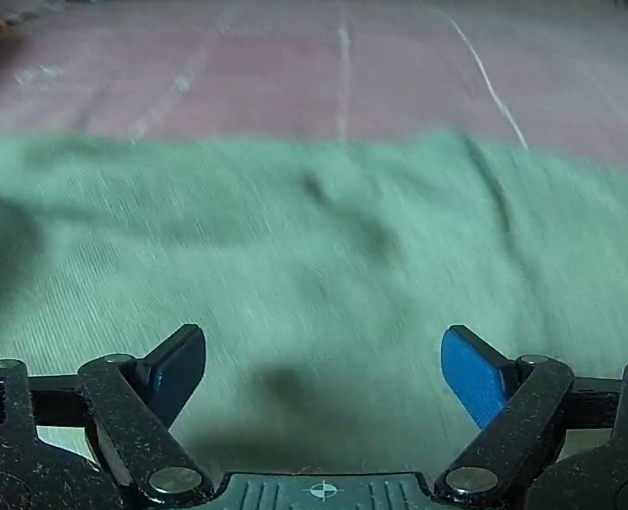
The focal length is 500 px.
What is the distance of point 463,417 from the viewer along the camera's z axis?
0.536 ft

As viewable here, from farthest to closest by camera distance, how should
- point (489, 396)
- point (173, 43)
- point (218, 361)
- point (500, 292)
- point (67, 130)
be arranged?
point (173, 43), point (67, 130), point (500, 292), point (218, 361), point (489, 396)

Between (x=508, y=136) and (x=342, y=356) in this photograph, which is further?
(x=508, y=136)

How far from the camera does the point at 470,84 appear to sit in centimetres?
46.9

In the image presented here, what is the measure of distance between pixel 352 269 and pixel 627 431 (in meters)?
0.16

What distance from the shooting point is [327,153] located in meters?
0.29

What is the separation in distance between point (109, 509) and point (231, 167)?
23.1 cm

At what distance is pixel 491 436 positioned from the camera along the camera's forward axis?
7.4 centimetres

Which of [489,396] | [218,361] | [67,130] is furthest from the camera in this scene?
[67,130]

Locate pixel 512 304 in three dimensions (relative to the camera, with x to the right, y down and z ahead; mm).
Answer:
(87, 23, 208)

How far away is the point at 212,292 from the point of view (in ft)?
0.68

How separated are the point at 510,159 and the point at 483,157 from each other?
2.0 cm

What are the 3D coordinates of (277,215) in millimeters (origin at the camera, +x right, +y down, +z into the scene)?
(-18, -19, 247)

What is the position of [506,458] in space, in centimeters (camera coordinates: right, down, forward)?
(2.9, 3.1, 6.8)

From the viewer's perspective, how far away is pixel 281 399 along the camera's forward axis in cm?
16.9

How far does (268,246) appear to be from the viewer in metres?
0.23

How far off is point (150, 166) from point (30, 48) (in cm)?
42.0

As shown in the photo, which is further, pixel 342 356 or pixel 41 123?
pixel 41 123

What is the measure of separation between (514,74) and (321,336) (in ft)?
1.45

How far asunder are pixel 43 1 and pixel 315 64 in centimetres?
52.4

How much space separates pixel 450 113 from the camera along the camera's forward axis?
1.341 ft

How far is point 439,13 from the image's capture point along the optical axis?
0.70m

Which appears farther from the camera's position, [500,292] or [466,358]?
[500,292]
